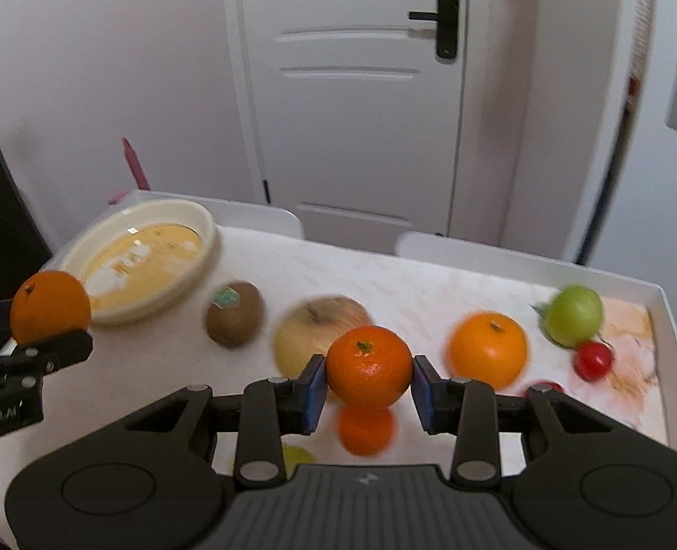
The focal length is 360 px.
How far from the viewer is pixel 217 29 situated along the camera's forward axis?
1051 millimetres

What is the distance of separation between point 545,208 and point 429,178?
2.456ft

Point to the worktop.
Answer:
(411, 288)

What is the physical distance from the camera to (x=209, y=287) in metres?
0.360

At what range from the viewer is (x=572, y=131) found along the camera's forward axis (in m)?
0.374

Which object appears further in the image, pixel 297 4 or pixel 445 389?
pixel 297 4

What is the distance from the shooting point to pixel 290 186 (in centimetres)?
148.9

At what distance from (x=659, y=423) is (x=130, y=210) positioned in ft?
2.036

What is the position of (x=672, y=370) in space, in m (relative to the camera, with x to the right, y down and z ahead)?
(0.276, 0.080, 0.205)

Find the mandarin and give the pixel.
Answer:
[368,367]

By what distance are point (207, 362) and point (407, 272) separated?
20.3cm

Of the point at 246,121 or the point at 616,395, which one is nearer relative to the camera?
the point at 616,395

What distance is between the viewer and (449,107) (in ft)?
3.409

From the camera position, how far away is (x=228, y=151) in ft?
4.385

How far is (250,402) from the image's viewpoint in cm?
8.6

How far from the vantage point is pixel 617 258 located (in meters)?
0.337

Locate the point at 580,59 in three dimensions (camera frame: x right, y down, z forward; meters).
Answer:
(0.293, -0.270, 0.326)

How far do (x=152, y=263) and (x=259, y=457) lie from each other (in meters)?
0.385

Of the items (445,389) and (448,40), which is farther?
(448,40)
